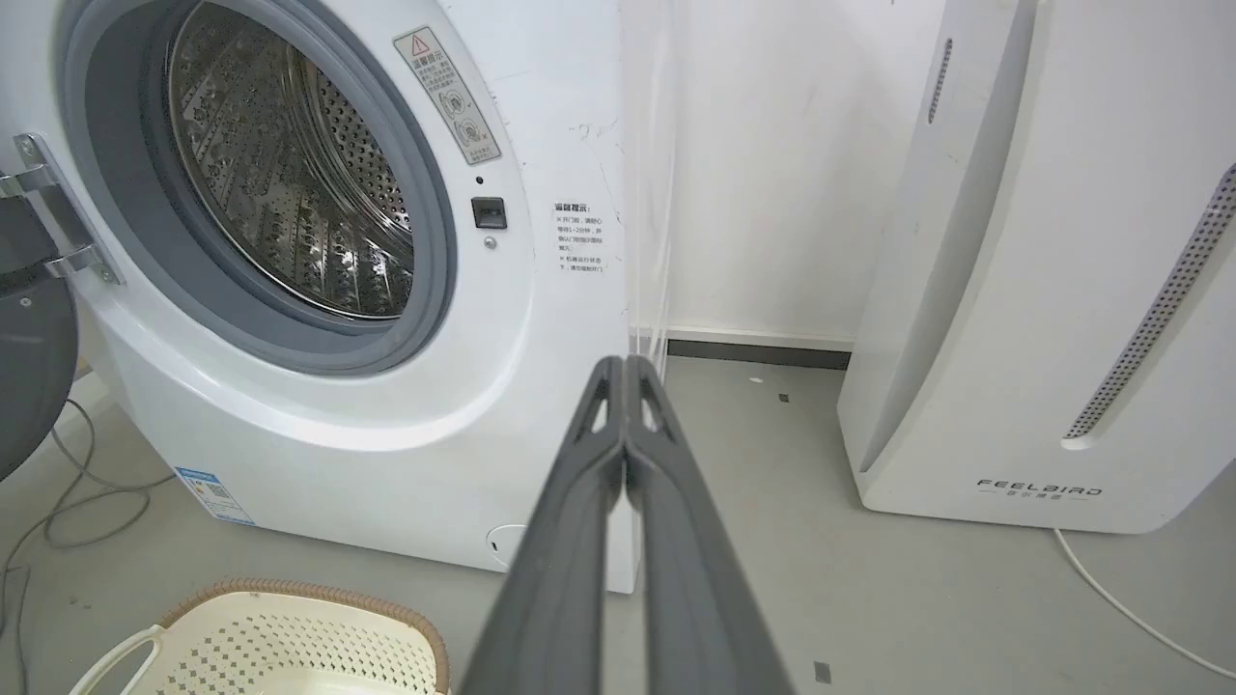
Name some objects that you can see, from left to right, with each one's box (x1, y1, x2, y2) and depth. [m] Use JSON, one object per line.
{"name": "white washing machine", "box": [0, 0, 674, 570], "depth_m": 0.699}
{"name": "cream plastic laundry basket", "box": [72, 579, 449, 695], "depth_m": 0.475}
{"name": "white FEELBIRD appliance", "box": [838, 1, 1236, 533], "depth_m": 0.445}

